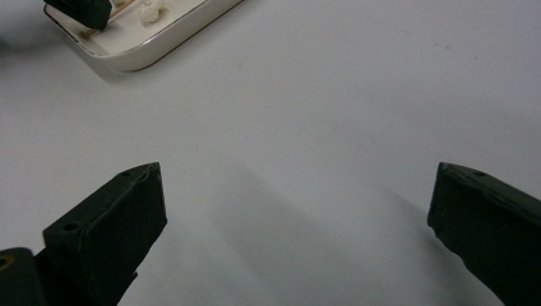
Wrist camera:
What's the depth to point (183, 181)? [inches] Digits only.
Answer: 5.2
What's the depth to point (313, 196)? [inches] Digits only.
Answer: 4.5
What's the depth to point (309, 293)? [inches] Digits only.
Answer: 3.8
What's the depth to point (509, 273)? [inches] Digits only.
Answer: 2.5
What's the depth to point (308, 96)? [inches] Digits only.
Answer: 5.8
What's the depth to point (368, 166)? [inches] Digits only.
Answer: 4.7
